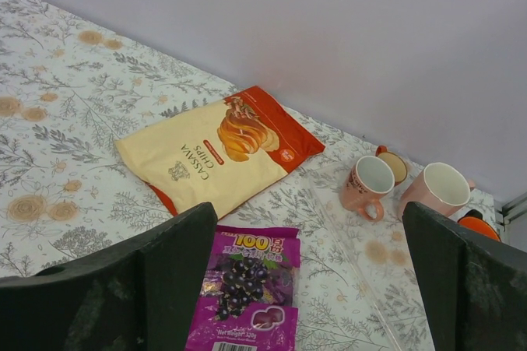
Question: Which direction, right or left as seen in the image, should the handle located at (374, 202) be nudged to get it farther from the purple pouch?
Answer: Right

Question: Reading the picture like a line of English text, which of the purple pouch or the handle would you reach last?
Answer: The handle

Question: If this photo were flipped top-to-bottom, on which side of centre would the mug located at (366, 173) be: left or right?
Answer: Right

